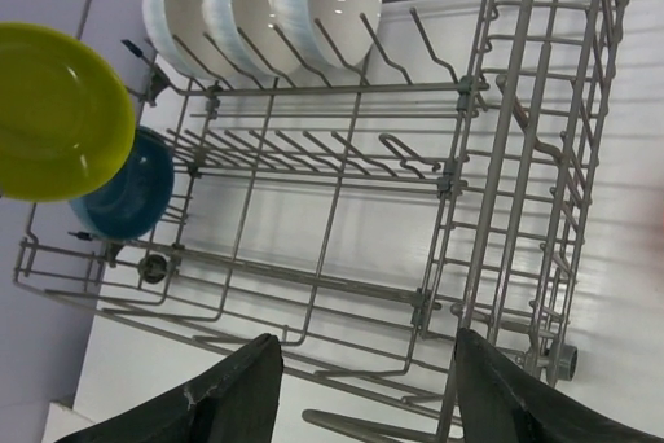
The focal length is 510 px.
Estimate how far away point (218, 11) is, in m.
0.433
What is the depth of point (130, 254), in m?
0.620
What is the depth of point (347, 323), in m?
0.489
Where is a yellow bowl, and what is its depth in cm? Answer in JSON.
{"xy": [51, 109], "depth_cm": 35.0}
